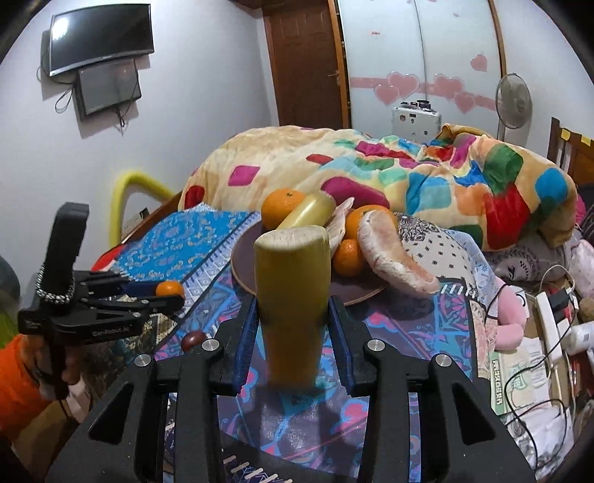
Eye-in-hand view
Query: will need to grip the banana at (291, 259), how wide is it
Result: 33 millimetres
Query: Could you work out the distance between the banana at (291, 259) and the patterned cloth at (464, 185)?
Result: 601 millimetres
